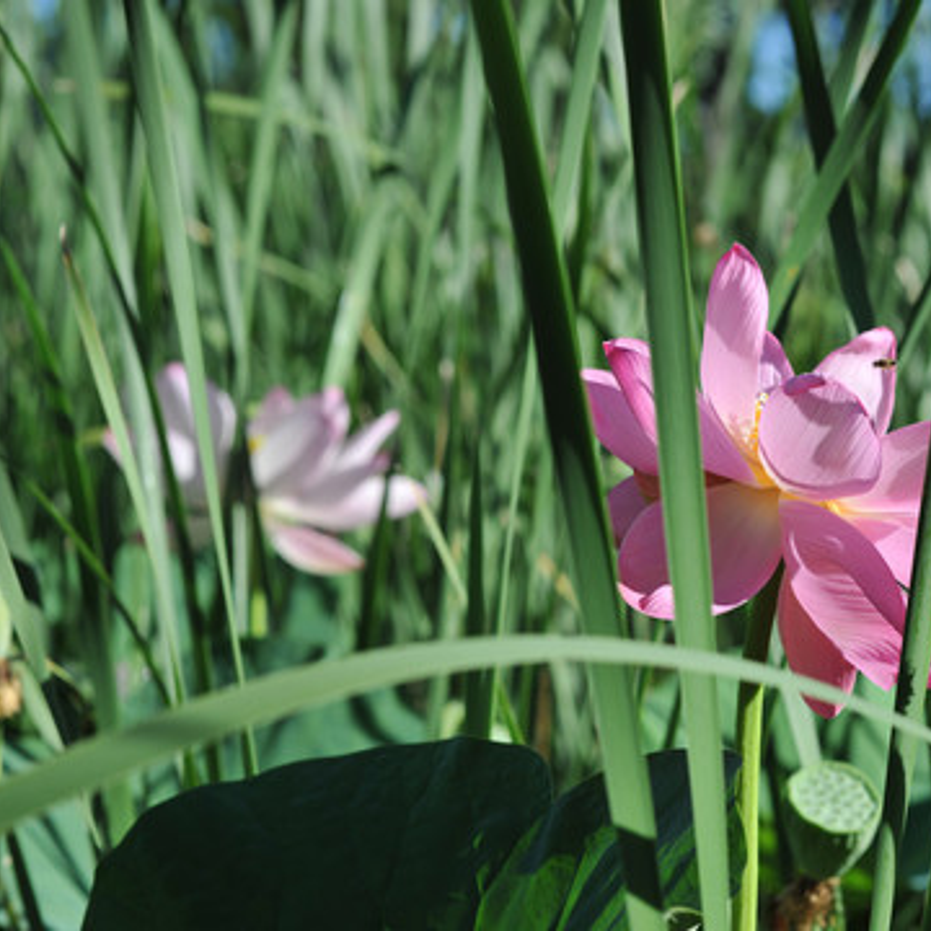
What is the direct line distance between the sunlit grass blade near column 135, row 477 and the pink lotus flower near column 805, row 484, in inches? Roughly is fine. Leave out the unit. 15
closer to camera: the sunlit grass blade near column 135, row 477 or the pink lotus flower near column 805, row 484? pink lotus flower
